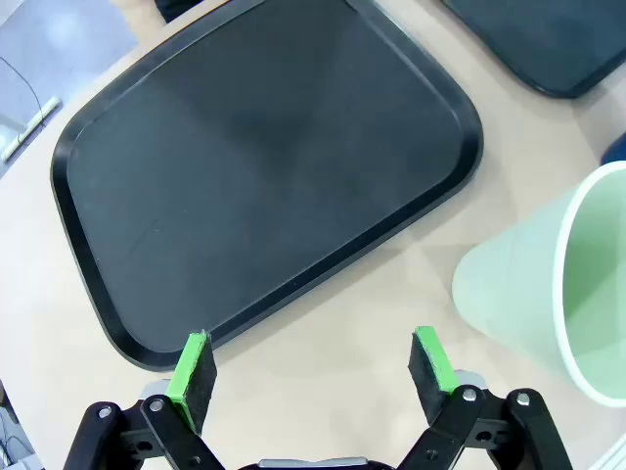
spatial distance the tumbler at (x=553, y=288) to pixel (x=561, y=398):
21.5 centimetres
the tumbler at (x=553, y=288) distance from viewpoint:
8.8 centimetres
camera depth of pixel (x=563, y=440):
21.0 centimetres
true distance pixel (x=92, y=244) to pixel (x=563, y=440):
44.5 centimetres
depth to pixel (x=427, y=231):
24.7 centimetres
sensor-to-pixel (x=251, y=125) distance:
27.0 centimetres
depth to pixel (x=571, y=261):
17.5 centimetres
